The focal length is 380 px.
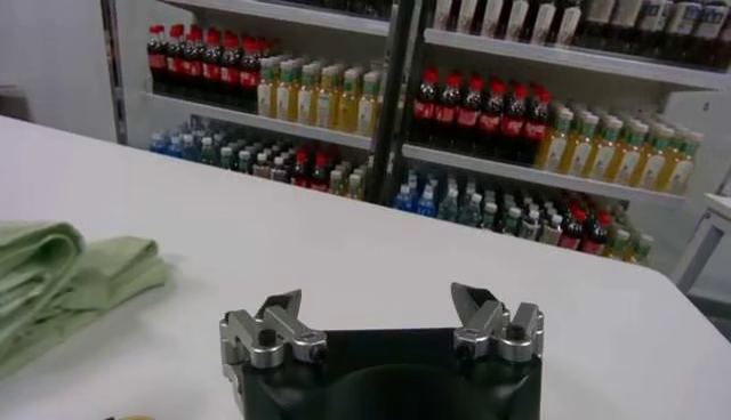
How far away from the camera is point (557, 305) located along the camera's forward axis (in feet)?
1.380

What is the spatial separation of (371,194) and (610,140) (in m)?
0.751

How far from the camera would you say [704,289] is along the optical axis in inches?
74.05

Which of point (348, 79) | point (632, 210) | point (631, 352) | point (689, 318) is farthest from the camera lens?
point (632, 210)

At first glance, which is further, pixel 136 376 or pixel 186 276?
pixel 186 276

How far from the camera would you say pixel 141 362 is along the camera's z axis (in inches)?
11.03

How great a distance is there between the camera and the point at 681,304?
457 mm

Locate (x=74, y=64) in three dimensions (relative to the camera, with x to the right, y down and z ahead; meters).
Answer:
(-1.637, -0.833, 2.084)

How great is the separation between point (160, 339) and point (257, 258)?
13.4 centimetres

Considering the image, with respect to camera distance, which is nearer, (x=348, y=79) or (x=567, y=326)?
(x=567, y=326)

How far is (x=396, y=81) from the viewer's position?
1.110 metres

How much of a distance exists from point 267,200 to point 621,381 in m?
0.460

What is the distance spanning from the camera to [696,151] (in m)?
1.113

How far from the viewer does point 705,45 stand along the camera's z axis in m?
1.050

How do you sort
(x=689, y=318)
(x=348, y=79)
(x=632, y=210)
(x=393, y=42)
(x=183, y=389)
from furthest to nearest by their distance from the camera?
1. (x=632, y=210)
2. (x=348, y=79)
3. (x=393, y=42)
4. (x=689, y=318)
5. (x=183, y=389)

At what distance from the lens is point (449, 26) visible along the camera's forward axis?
1.162 meters

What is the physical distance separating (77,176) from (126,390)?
40.7 centimetres

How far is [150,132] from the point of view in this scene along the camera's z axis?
154.9 centimetres

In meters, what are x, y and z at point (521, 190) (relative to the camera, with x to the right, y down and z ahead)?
(0.578, -0.094, 1.442)

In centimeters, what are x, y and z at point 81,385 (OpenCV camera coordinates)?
(-19.8, 11.7, 25.8)

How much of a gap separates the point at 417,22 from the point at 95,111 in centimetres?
204.5

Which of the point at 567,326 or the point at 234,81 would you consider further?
the point at 234,81

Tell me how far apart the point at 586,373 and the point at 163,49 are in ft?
5.046
